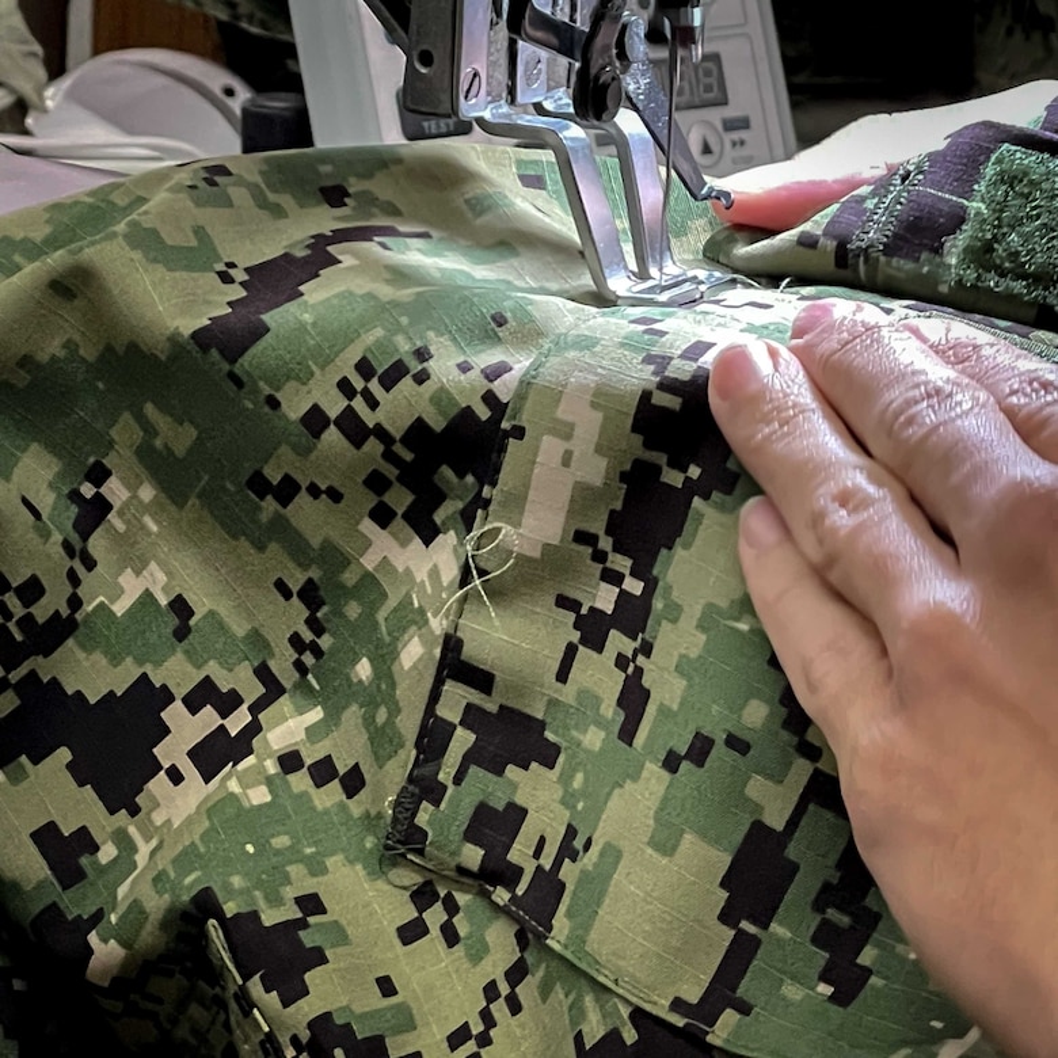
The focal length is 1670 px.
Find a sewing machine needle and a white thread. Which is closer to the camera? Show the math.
Sewing machine needle: pixel (669, 153), depth ≈ 26.0 cm
White thread: pixel (476, 554), depth ≈ 20.3 cm
Comparison: 20.3 < 26.0
Closer: white thread
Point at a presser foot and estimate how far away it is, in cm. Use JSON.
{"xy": [600, 208], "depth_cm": 24.6}
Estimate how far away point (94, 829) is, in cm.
21.3
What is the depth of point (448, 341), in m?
0.212
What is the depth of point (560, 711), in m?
0.197
